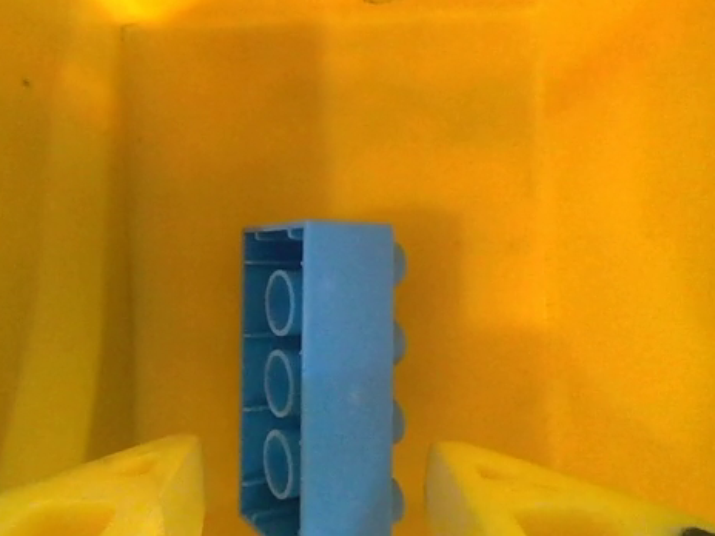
Is the point at column 520, row 516 in front of the blue brick at column 321, row 393, as seen from the camera? Return JSON.
Answer:
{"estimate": true}
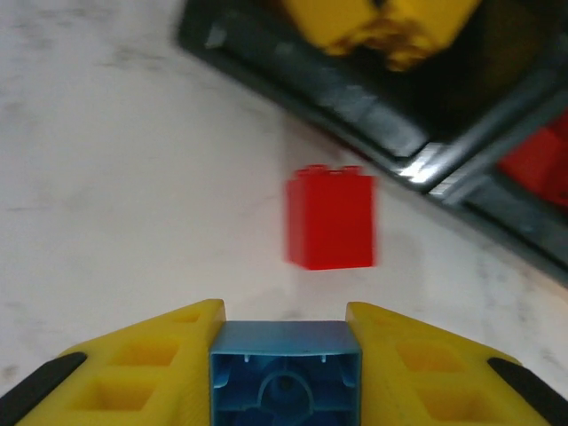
Is the desk at column 106, row 177 in front of the blue brick at column 286, row 377, as seen from the camera? Return JSON.
Answer:
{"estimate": false}
